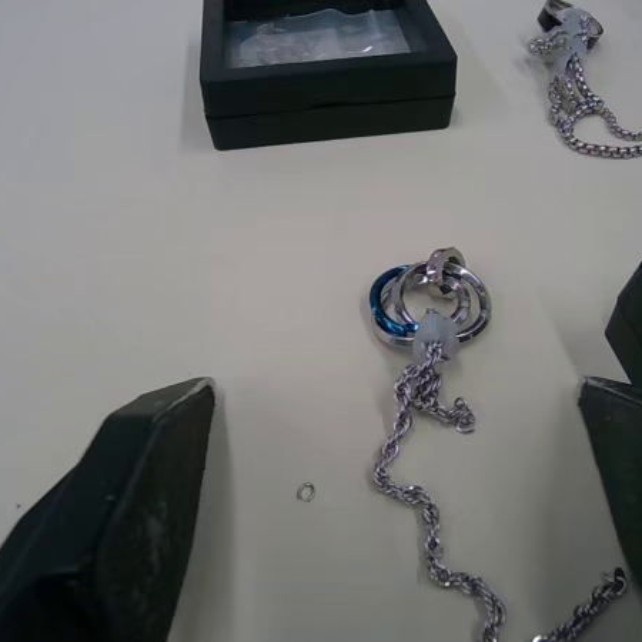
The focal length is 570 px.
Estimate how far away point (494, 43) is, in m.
0.194
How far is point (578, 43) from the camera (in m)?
0.170
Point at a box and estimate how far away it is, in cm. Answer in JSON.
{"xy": [371, 93], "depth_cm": 15.3}
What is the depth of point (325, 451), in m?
0.100
